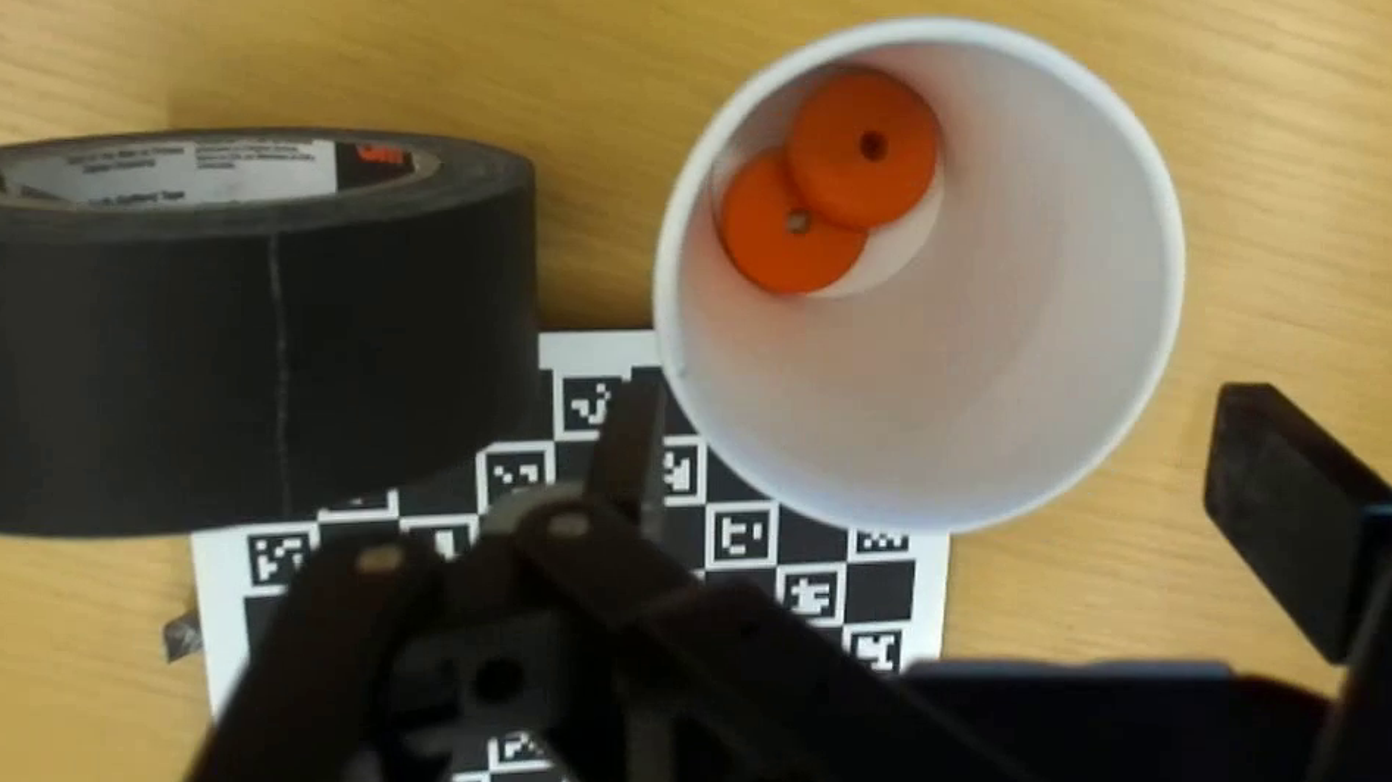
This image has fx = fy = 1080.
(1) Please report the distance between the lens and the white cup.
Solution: Roughly 215 mm
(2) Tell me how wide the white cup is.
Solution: Roughly 87 mm
